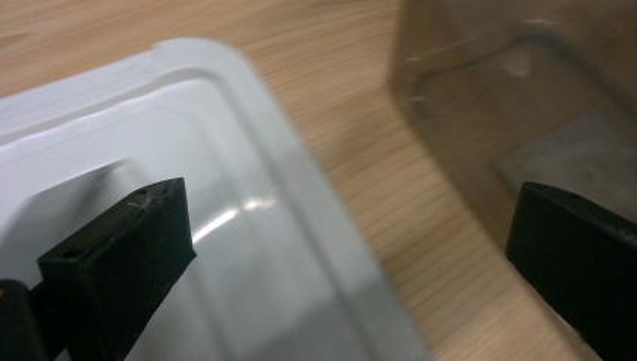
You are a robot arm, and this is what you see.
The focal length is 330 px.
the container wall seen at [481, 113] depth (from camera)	17.0 cm
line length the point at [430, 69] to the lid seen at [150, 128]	15.0 cm
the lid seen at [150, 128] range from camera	15.7 cm
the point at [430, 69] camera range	18.1 cm
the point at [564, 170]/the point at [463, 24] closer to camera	the point at [564, 170]
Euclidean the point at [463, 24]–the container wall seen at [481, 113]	6.6 cm
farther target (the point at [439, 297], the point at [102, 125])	the point at [102, 125]
